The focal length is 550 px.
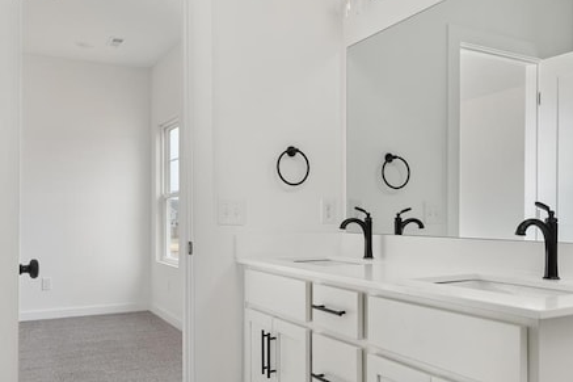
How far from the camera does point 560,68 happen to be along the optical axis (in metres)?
1.67

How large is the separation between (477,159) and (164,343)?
333 centimetres

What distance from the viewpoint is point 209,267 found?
7.82ft

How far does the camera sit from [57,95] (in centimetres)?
575

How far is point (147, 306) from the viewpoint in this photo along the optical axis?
6.00 meters

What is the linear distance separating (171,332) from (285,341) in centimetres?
312

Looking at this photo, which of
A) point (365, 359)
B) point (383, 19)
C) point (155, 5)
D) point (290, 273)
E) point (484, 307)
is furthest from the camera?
point (155, 5)

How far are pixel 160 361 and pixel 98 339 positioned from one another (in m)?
1.02

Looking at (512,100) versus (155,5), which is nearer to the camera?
(512,100)

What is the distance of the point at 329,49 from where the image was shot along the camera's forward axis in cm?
273

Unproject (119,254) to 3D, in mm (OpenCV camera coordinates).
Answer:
(-1771, 676, 5908)

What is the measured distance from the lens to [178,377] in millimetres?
3551

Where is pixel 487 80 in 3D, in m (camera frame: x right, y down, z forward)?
(0.72, -0.40, 1.96)

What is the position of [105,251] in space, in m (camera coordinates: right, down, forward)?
(-1.91, 0.64, 5.86)

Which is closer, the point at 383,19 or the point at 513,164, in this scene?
the point at 513,164

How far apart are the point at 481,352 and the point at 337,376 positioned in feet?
2.09

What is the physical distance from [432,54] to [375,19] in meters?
0.44

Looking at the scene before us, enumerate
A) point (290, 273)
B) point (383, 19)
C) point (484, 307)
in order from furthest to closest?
point (383, 19) → point (290, 273) → point (484, 307)

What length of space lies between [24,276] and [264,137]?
13.5 ft

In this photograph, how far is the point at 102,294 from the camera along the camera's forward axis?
583 centimetres

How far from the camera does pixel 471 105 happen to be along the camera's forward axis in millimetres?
2046

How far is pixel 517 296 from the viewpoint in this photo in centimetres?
127

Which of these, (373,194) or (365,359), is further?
(373,194)
